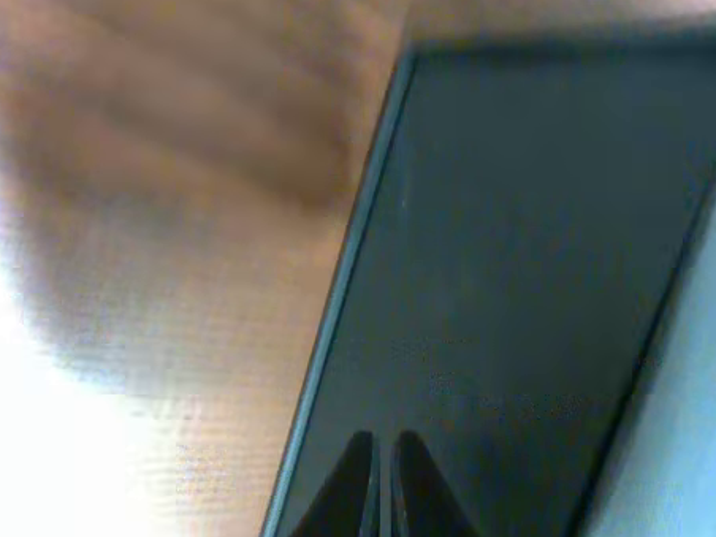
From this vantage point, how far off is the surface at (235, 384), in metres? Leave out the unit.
0.135
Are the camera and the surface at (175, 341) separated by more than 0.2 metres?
No
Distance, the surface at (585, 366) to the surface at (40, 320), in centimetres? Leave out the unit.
10.4
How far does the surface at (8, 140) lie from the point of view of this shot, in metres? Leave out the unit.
0.096
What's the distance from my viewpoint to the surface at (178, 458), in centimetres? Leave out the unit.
13.4
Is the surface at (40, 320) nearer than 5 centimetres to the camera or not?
No
